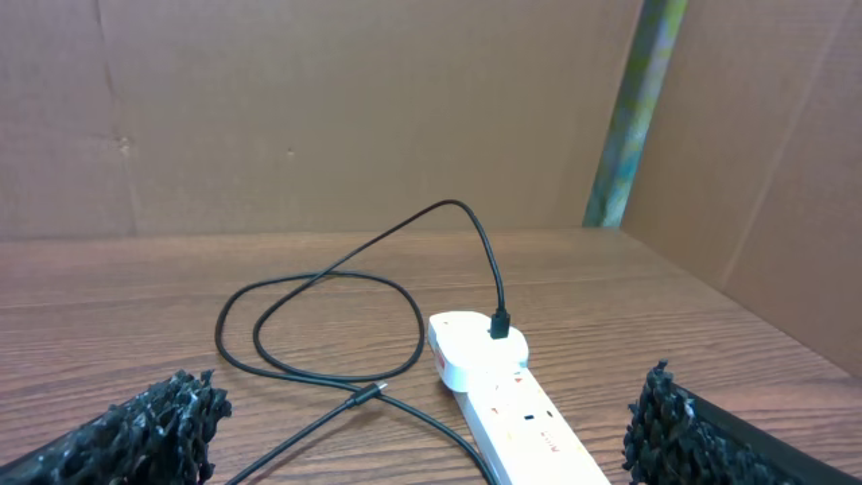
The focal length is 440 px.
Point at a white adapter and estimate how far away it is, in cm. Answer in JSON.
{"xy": [534, 451], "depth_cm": 27.9}
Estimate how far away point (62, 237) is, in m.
0.535
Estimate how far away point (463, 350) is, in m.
0.323
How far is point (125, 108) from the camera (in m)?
0.501
